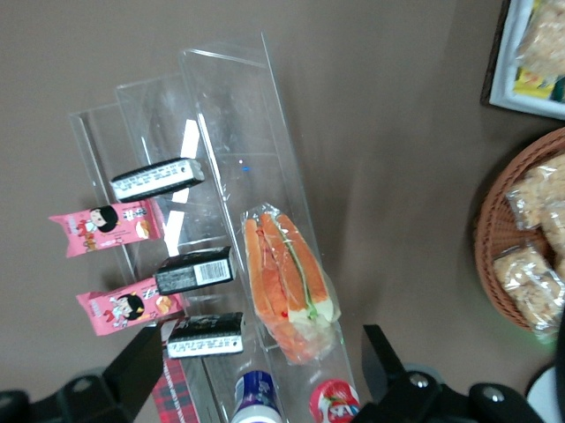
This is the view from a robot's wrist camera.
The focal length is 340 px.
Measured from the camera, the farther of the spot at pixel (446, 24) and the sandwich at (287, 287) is the spot at pixel (446, 24).
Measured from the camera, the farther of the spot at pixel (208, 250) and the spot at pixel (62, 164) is the spot at pixel (62, 164).
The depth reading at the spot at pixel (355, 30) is 0.442 metres.
